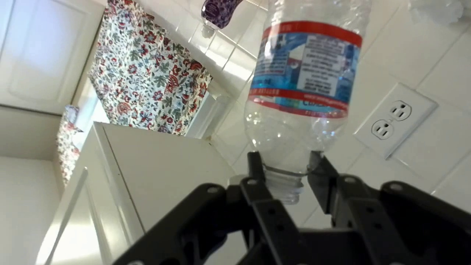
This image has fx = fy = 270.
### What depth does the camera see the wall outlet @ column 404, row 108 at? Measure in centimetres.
~42.0 cm

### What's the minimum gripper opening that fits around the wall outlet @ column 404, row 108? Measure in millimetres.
~67 mm

